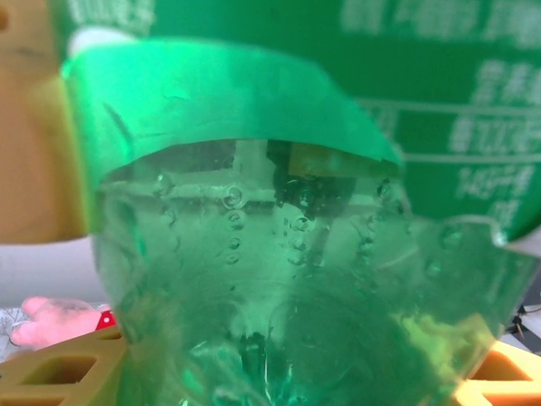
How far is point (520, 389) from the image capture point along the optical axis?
0.058m

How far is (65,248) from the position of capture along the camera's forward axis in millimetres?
765

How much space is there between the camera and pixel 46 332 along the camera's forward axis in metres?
0.520

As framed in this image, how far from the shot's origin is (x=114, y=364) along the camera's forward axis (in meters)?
0.067

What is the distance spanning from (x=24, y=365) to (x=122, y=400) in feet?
0.066

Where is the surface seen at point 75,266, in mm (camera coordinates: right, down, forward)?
(-434, 142, 784)

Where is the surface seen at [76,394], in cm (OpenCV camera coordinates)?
(-3.2, 3.2, 5.8)

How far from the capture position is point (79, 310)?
0.556 m

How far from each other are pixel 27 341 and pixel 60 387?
22.85 inches

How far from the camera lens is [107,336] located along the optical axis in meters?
0.074

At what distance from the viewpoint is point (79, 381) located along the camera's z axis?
65 mm

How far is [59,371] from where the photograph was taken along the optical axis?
0.065 metres

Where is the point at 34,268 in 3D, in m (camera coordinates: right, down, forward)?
(-0.510, 0.141, 0.755)

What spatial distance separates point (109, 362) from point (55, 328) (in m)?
0.564

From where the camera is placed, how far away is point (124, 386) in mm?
61
